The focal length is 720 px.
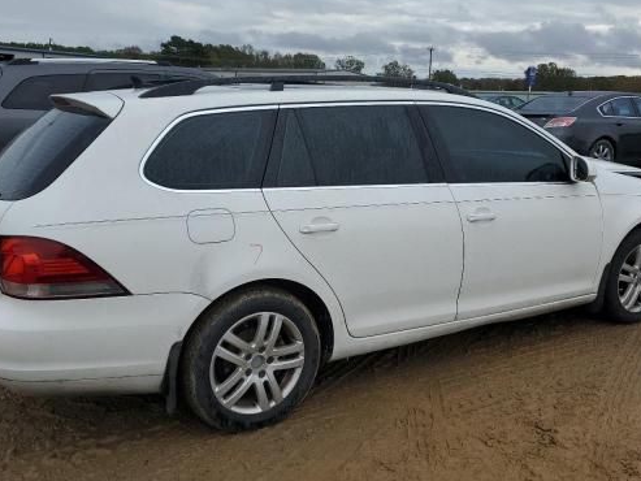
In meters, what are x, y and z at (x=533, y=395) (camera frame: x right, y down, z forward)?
(1.15, 0.84, 3.91)

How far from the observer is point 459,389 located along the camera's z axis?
399cm

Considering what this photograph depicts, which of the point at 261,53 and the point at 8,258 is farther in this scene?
the point at 261,53

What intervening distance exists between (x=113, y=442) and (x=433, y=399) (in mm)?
1650

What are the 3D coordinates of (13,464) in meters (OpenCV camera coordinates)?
(-1.37, 1.00, 3.19)

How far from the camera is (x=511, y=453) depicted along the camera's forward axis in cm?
333

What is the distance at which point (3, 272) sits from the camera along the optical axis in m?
3.00

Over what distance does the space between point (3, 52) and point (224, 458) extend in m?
49.1

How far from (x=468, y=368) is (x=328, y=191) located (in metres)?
1.49

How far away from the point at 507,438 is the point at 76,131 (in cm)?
247

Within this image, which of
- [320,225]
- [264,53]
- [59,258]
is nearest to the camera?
[59,258]

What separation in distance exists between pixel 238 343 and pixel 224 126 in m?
1.03

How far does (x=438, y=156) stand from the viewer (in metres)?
3.99

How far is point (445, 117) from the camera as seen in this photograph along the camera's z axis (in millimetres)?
4106

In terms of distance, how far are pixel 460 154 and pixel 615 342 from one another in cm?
168

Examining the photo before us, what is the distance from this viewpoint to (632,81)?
212 ft

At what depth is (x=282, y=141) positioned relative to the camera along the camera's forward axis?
3.54 metres

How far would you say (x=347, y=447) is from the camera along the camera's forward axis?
3.37m

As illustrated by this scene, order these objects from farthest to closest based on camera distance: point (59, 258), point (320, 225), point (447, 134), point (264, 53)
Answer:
1. point (264, 53)
2. point (447, 134)
3. point (320, 225)
4. point (59, 258)

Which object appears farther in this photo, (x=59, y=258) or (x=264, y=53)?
(x=264, y=53)

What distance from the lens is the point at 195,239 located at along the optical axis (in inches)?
124

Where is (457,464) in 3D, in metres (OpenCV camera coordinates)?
(0.61, 1.00, 3.23)

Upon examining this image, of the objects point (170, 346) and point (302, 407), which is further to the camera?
point (302, 407)
